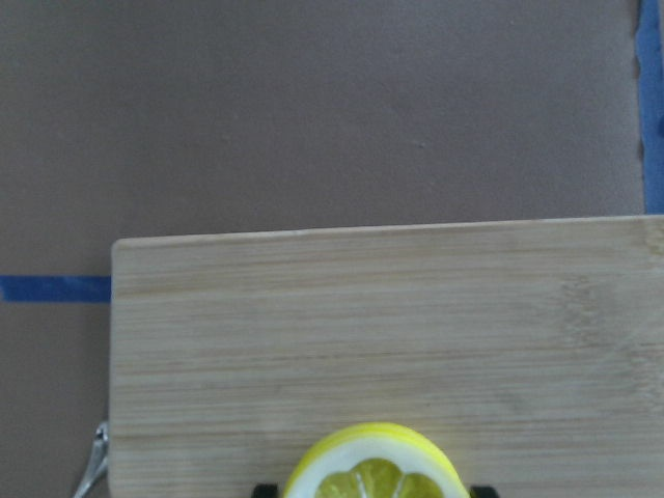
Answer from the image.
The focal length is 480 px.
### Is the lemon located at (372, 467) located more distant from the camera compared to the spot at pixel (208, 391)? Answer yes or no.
No.

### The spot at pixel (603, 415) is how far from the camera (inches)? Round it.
About 6 inches.

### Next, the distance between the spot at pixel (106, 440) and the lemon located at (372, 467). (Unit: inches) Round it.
About 4 inches.

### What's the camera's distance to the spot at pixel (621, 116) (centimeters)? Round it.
About 18 centimeters.

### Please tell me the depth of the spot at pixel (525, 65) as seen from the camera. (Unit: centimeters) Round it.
About 19 centimeters.

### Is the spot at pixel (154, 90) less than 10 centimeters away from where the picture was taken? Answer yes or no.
No.

